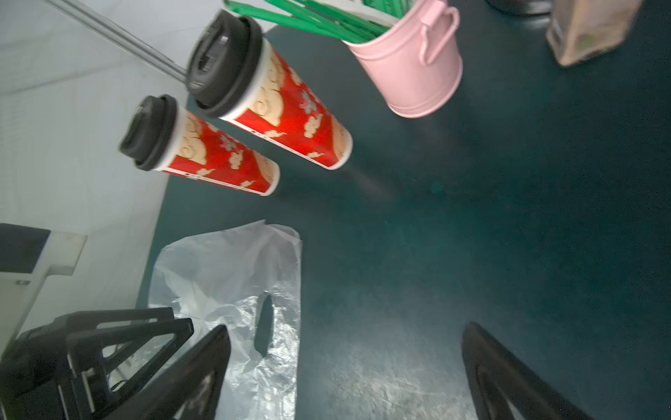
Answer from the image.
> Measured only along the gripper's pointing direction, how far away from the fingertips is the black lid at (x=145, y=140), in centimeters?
Approximately 19.3 centimeters.
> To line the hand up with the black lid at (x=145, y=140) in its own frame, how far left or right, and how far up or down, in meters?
You'd move 0.213 meters left and 0.033 meters up.
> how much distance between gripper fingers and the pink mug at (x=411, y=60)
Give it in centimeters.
I'd put it at 22.3 centimeters.
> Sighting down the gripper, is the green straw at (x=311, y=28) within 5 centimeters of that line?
no
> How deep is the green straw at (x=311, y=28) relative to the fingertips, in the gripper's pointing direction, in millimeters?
Looks like 180 millimeters.
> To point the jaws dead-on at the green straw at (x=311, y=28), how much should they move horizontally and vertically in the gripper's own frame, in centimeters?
It's 2.7 centimeters left and 12.4 centimeters up.
